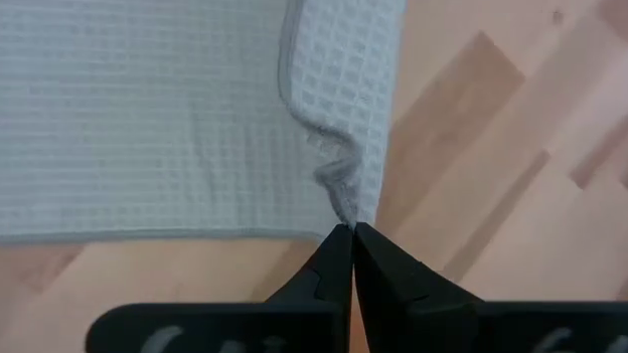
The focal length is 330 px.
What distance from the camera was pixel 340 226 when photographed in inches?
4.02

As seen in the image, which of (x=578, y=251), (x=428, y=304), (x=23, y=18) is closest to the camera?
(x=428, y=304)

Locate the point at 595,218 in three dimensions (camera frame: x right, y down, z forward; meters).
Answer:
(0.206, 0.031, 0.232)

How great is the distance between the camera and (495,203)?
0.221 meters

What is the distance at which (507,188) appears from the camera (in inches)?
8.73

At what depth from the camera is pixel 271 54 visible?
197mm

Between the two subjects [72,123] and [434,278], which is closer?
[434,278]

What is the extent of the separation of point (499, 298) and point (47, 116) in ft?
0.999

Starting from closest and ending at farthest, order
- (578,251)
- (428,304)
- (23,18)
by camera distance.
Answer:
(428,304) → (23,18) → (578,251)

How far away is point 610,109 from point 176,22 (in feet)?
0.986

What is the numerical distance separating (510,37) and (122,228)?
27.7 cm

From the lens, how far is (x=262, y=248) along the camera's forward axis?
0.656 feet

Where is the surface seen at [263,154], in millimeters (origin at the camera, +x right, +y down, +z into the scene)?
(-31, -13, 198)

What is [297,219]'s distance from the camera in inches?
7.95

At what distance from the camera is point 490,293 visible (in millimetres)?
222

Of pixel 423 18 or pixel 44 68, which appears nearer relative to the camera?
pixel 44 68

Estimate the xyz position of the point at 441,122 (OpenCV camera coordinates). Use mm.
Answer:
(84, -36, 214)

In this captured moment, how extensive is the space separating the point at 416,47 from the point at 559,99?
0.366 feet

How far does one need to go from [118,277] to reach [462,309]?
0.671 feet

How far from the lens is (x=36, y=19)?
179 millimetres

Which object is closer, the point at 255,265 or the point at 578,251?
the point at 255,265

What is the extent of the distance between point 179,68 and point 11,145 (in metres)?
0.099

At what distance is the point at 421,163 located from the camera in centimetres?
21.3
